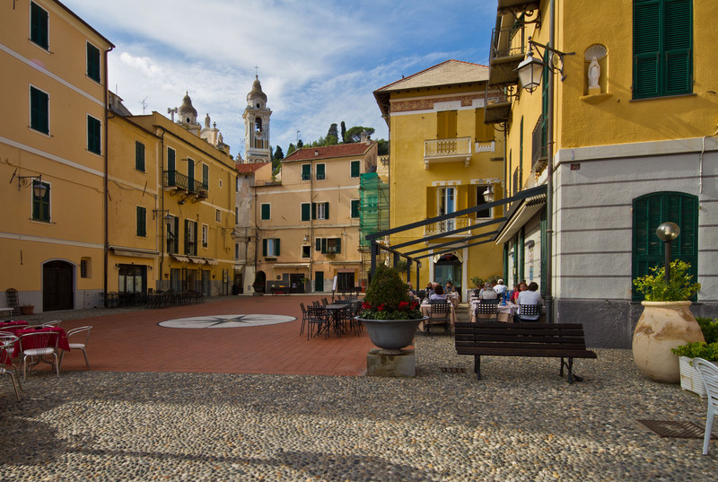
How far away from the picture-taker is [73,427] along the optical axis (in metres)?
4.23

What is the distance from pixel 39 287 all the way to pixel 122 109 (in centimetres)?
1390

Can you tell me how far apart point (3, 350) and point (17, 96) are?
1388 centimetres

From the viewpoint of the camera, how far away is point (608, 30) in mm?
8000

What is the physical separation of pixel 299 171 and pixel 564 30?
29.9 meters

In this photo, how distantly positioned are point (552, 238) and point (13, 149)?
57.7 feet

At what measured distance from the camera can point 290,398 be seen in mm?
5074

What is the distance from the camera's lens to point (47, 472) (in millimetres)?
3330

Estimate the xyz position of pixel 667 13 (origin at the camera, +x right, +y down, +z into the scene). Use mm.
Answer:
(5510, -4058, 7738)

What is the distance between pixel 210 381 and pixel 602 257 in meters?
6.98

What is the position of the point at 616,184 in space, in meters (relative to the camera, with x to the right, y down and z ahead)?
(4.70, -1.03, 7.92)

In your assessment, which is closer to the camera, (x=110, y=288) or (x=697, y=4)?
(x=697, y=4)

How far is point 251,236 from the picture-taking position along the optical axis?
122 ft

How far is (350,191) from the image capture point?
35.2 metres

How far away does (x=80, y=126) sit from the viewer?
1841 centimetres

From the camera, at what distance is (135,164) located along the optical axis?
2209 cm

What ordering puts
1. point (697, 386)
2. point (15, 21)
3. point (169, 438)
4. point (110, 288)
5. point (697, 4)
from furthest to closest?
point (110, 288)
point (15, 21)
point (697, 4)
point (697, 386)
point (169, 438)

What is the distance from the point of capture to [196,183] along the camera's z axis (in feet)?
90.8

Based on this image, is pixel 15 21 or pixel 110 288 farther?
pixel 110 288

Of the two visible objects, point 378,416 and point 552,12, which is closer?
point 378,416

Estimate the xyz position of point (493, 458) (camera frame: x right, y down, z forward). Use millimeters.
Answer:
(1082, 1752, 3492)

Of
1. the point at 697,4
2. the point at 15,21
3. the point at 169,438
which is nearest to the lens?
the point at 169,438

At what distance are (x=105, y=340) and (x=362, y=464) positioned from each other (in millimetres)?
8638
